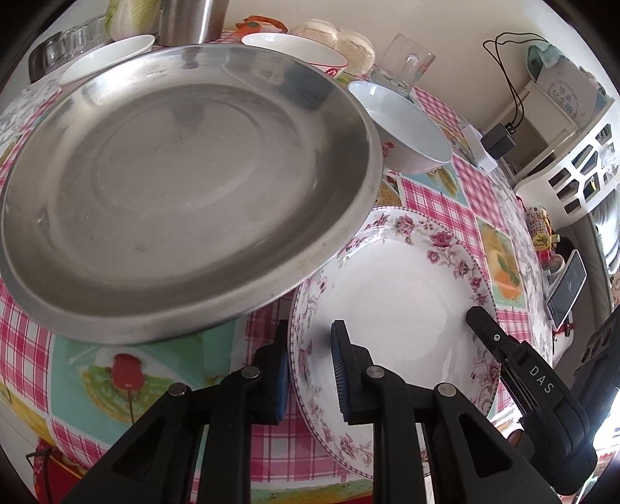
the floral plate near 395,310 depth (mm)	149
the steel plate near 186,186 depth (mm)	105
point 164,115 depth (mm)	119
point 271,289 depth (mm)	65
point 109,268 depth (mm)	78
point 262,127 depth (mm)	135
range to point 218,360 (mm)	108
the floral plate near 395,310 to the steel plate near 186,186 dist (mm)	146
